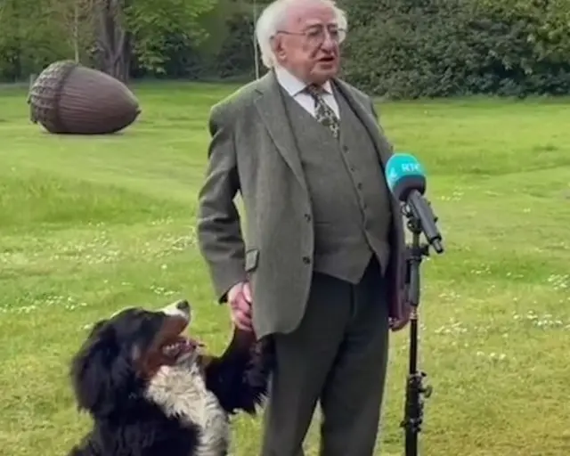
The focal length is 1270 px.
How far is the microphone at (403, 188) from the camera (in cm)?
412.5
